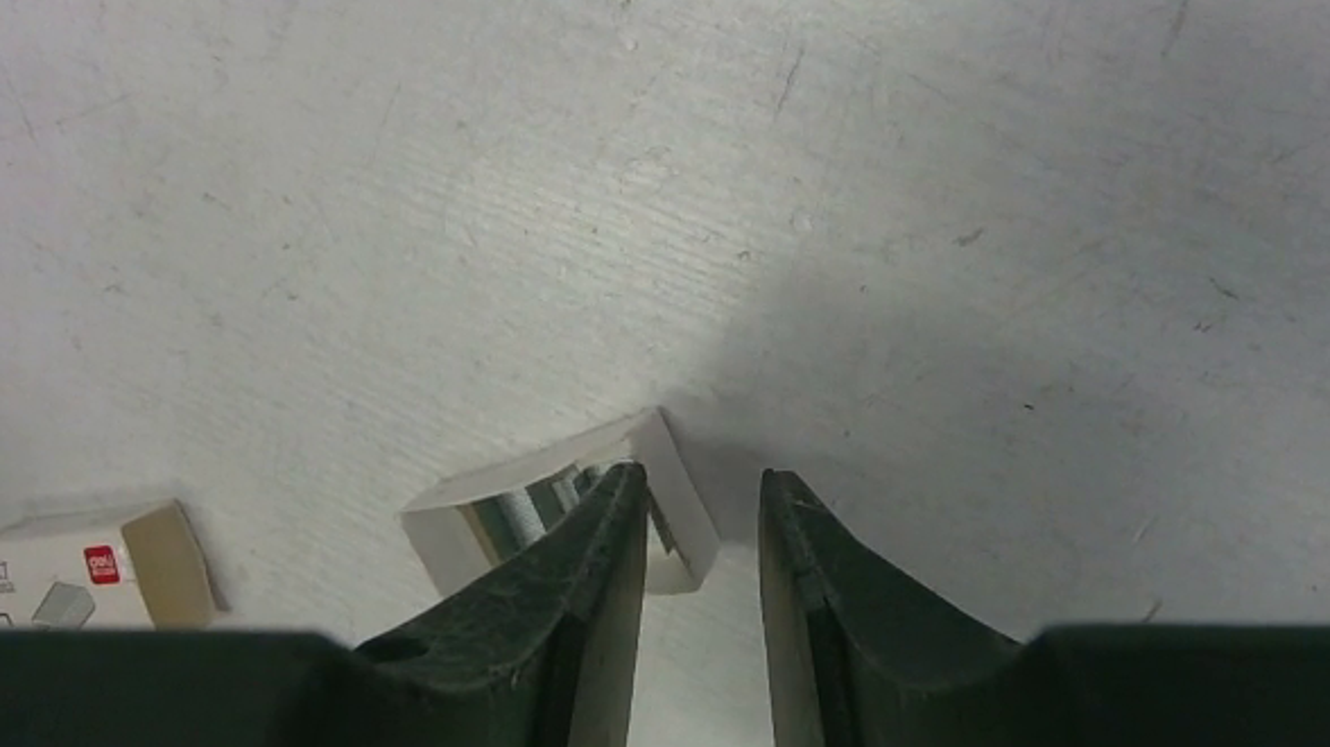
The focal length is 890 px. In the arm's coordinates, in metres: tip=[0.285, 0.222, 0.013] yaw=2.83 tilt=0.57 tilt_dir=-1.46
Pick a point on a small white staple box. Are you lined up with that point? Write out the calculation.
Small white staple box: at (102, 569)
Where the gripper would land: (719, 458)
Error right in the picture: about -0.133 m
Error up in the picture: about -0.035 m
Picture right, in the arm's axes = (cos(yaw), sin(yaw)) = (cos(2.83), sin(2.83)) = (-0.952, 0.307)
Picture up, in the arm's axes = (-sin(yaw), cos(yaw)) = (-0.307, -0.952)
Move = error right * picture right + error up * picture up = -0.133 * (-0.952, 0.307) + (-0.035) * (-0.307, -0.952) = (0.137, -0.008) m
Target = tip + move = (0.285, 0.222) + (0.137, -0.008) = (0.422, 0.214) m
Distance to move = sqrt(0.137^2 + (-0.008)^2) = 0.137 m
Lined up (within 0.02 m)? 0.137 >= 0.02, so no
